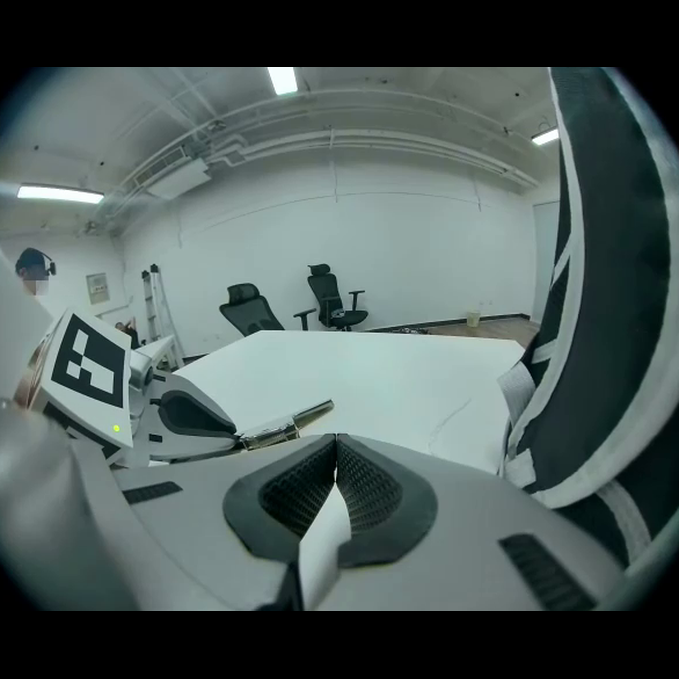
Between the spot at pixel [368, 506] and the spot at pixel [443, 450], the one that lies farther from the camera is the spot at pixel [443, 450].
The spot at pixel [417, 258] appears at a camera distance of two hundred forty-seven centimetres.
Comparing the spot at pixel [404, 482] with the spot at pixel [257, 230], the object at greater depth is the spot at pixel [257, 230].
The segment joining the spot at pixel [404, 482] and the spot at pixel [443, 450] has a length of thirteen centimetres.
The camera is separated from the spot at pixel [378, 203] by two hundred seventeen centimetres.
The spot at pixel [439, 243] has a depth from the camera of two hundred forty centimetres.
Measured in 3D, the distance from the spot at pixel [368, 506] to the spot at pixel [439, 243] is three hundred twenty-six centimetres.
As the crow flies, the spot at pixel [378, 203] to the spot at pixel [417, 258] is one hundred two centimetres.
